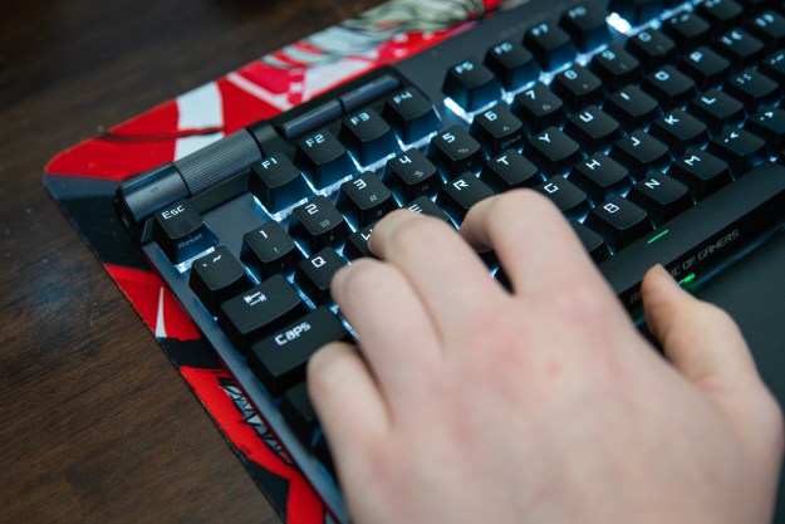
Q1. Relative to the camera, is the point at (x=364, y=322) farther off than the point at (x=18, y=117)?
A) No B) Yes
A1. A)

Q2. how far away is the a key seen at (x=293, y=349) from the camera in this shot
A) 39 cm B) 61 cm
A2. A)

Q3. What's the depth to the point at (x=562, y=382)?
A) 72 cm B) 35 cm C) 17 cm
A3. B)

Q4. Checking: how far is the point at (x=384, y=235) from my camera right now?
A) 55 cm B) 78 cm C) 28 cm D) 39 cm
A4. D)

Q5. Estimate the distance that separates the point at (x=562, y=382) and the a key seen at (x=293, y=349).
A) 4 cm B) 8 cm
A5. B)

